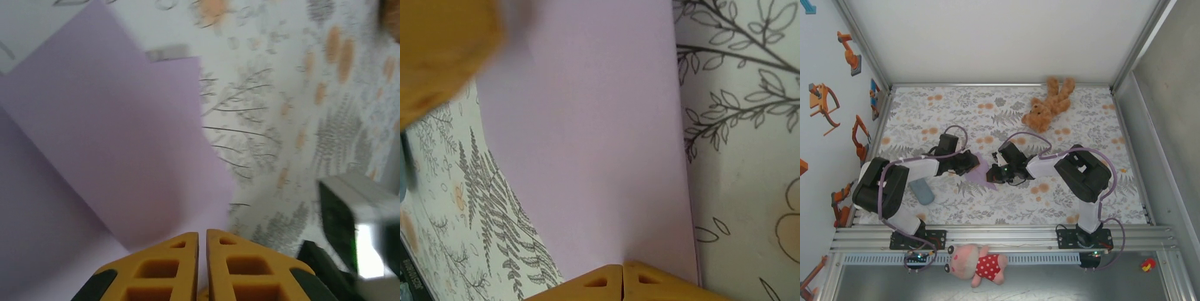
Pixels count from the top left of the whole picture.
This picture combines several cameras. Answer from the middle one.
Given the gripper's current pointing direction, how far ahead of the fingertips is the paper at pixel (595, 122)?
1.8 cm
